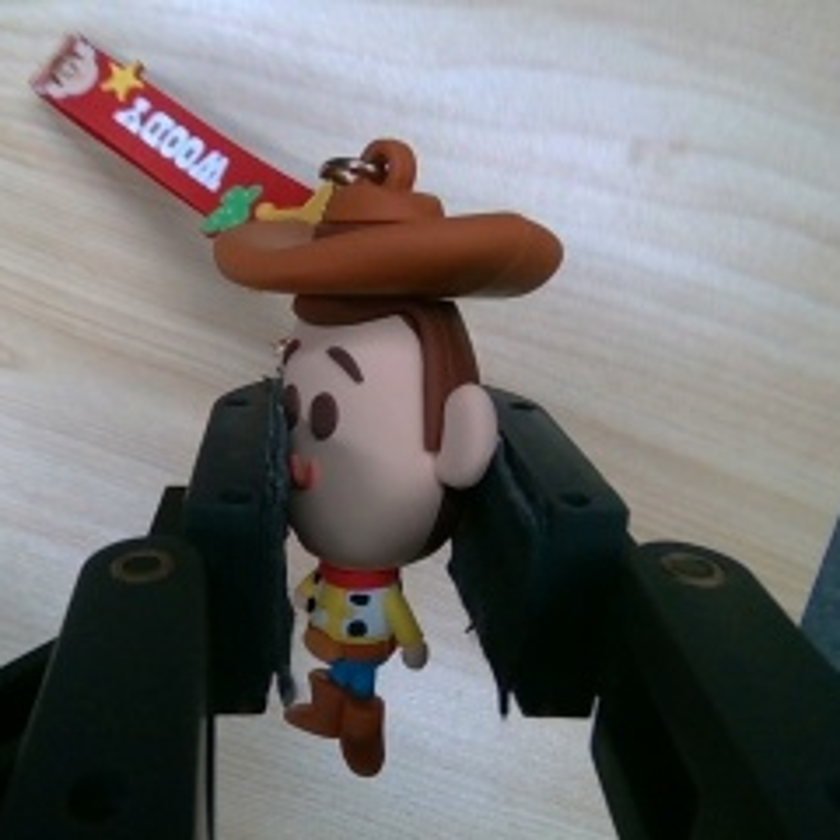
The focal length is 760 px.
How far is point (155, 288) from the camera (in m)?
0.201
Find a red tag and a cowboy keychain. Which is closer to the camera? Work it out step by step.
Red tag: pixel (96, 92), depth ≈ 18.7 cm
Cowboy keychain: pixel (365, 253), depth ≈ 8.7 cm
Compare the depths: 8.7 < 18.7
Closer: cowboy keychain
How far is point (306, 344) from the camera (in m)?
0.099
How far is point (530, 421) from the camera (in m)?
0.095
